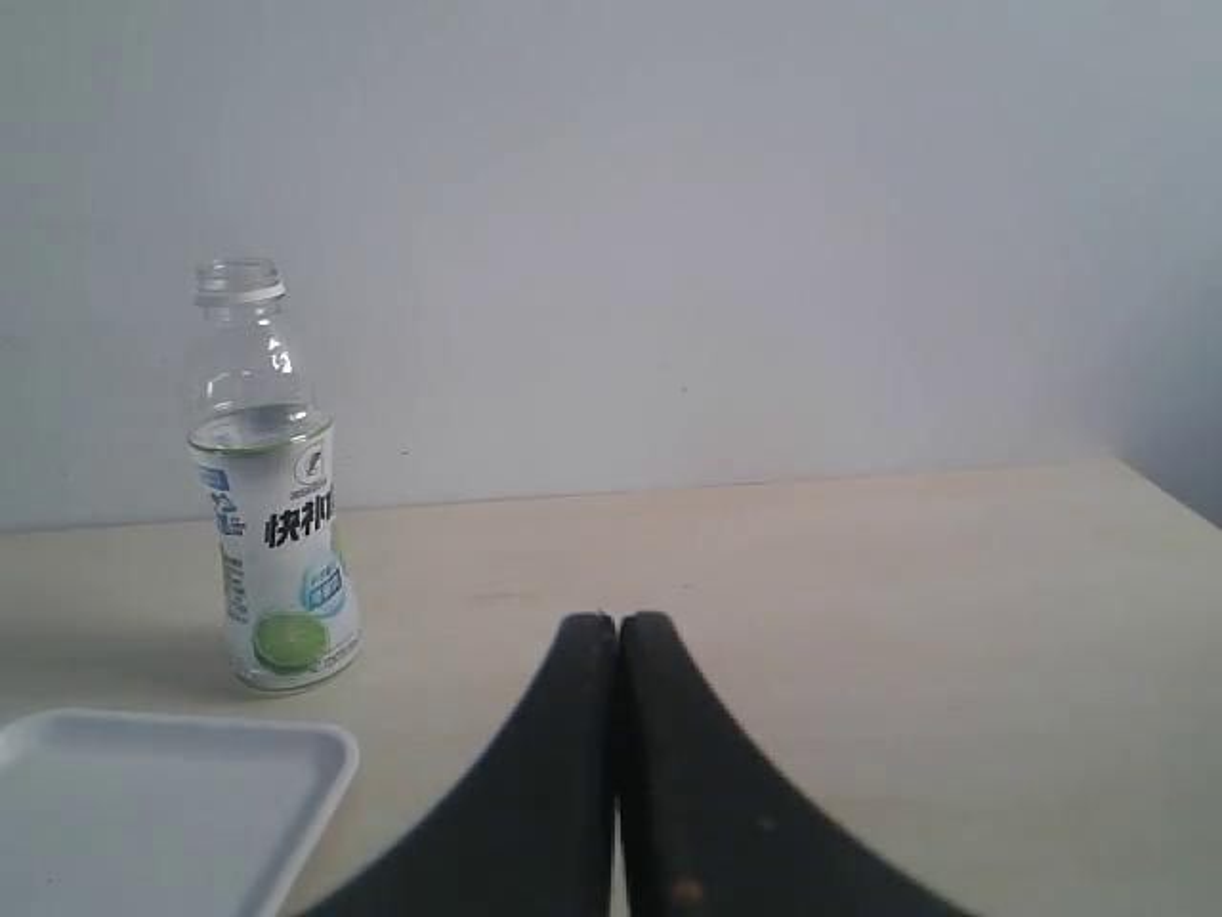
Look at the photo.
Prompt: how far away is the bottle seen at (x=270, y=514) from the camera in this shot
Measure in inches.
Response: 18.8 inches

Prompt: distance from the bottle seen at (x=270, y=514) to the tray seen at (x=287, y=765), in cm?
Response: 12.2 centimeters

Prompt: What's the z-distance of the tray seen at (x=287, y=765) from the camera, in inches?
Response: 18.1 inches

